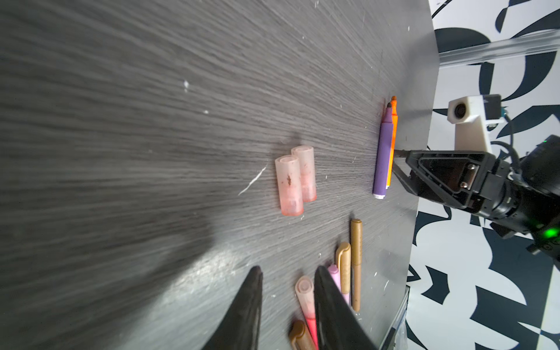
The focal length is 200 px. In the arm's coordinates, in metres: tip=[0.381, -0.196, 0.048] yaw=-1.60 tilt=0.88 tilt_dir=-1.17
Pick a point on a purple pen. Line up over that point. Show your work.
Purple pen: pixel (386, 133)
Going straight down, the gripper lands at: (242, 252)
Gap right in the image ~ 0.223 m
Gap up in the image ~ 0.069 m
Image right, in the arm's axes = (cos(yaw), sin(yaw)) = (cos(-1.60), sin(-1.60)) = (-0.029, -1.000)
Image up, in the arm's axes = (-sin(yaw), cos(yaw)) = (1.000, -0.029)
Move = gap right * image right + gap up * image up = 0.223 * (-0.029, -1.000) + 0.069 * (1.000, -0.029) = (0.063, -0.225) m
Target = tip + move = (0.381, -0.196) + (0.063, -0.225) = (0.444, -0.421) m
Distance to move = sqrt(0.063**2 + (-0.225)**2) = 0.234 m
Lined up before the move (within 0.02 m)? 0.234 >= 0.02, so no
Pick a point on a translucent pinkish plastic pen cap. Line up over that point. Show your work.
Translucent pinkish plastic pen cap: pixel (288, 175)
Going straight down, the gripper lands at: (242, 252)
Gap right in the image ~ 0.027 m
Gap up in the image ~ 0.041 m
Image right, in the arm's axes = (cos(yaw), sin(yaw)) = (cos(-1.60), sin(-1.60)) = (-0.029, -1.000)
Image up, in the arm's axes = (-sin(yaw), cos(yaw)) = (1.000, -0.029)
Move = gap right * image right + gap up * image up = 0.027 * (-0.029, -1.000) + 0.041 * (1.000, -0.029) = (0.040, -0.028) m
Target = tip + move = (0.381, -0.196) + (0.040, -0.028) = (0.421, -0.224) m
Distance to move = sqrt(0.040**2 + (-0.028)**2) = 0.049 m
Lined up before the move (within 0.02 m)? 0.049 >= 0.02, so no
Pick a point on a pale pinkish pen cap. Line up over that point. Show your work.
Pale pinkish pen cap: pixel (304, 286)
Going straight down, the gripper lands at: (242, 252)
Gap right in the image ~ 0.058 m
Gap up in the image ~ -0.052 m
Image right, in the arm's axes = (cos(yaw), sin(yaw)) = (cos(-1.60), sin(-1.60)) = (-0.029, -1.000)
Image up, in the arm's axes = (-sin(yaw), cos(yaw)) = (1.000, -0.029)
Move = gap right * image right + gap up * image up = 0.058 * (-0.029, -1.000) + (-0.052) * (1.000, -0.029) = (-0.054, -0.056) m
Target = tip + move = (0.381, -0.196) + (-0.054, -0.056) = (0.327, -0.252) m
Distance to move = sqrt((-0.054)**2 + (-0.056)**2) = 0.078 m
Lined up before the move (within 0.02 m)? 0.078 >= 0.02, so no
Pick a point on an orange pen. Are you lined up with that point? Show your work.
Orange pen: pixel (393, 99)
Going straight down, the gripper lands at: (242, 252)
Gap right in the image ~ 0.249 m
Gap up in the image ~ 0.112 m
Image right, in the arm's axes = (cos(yaw), sin(yaw)) = (cos(-1.60), sin(-1.60)) = (-0.029, -1.000)
Image up, in the arm's axes = (-sin(yaw), cos(yaw)) = (1.000, -0.029)
Move = gap right * image right + gap up * image up = 0.249 * (-0.029, -1.000) + 0.112 * (1.000, -0.029) = (0.105, -0.252) m
Target = tip + move = (0.381, -0.196) + (0.105, -0.252) = (0.486, -0.448) m
Distance to move = sqrt(0.105**2 + (-0.252)**2) = 0.273 m
Lined up (within 0.02 m)? 0.273 >= 0.02, so no
